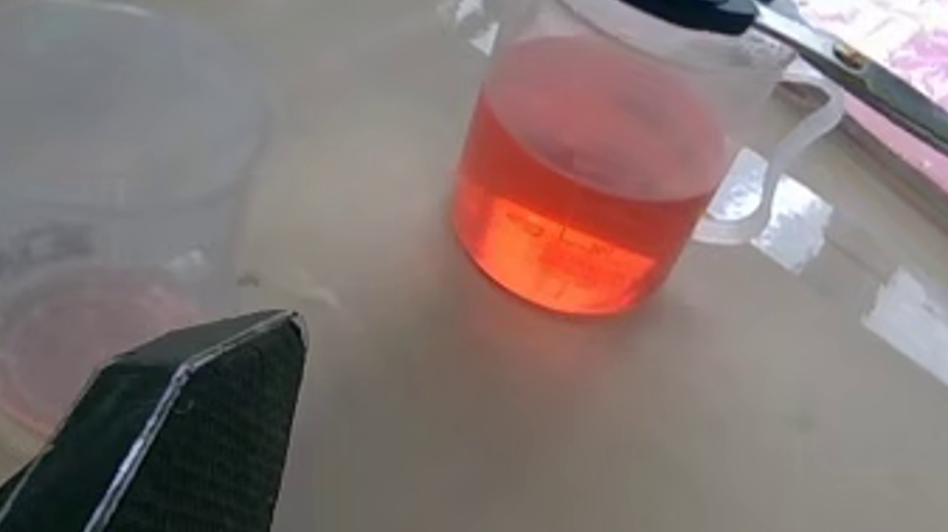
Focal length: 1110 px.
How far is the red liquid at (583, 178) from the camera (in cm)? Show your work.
True size ≈ 7.4 cm
Opposite edges: (470, 130), (693, 226)
Size in the image = √((693 - 470)² + (226 - 130)²) = 243 px
Distance from the camera = focal length × true size / size in the image = 1110 × 7.4 / 243 = 33.8 cm
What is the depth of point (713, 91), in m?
0.311
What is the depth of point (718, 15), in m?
0.299
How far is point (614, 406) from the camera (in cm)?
33.5
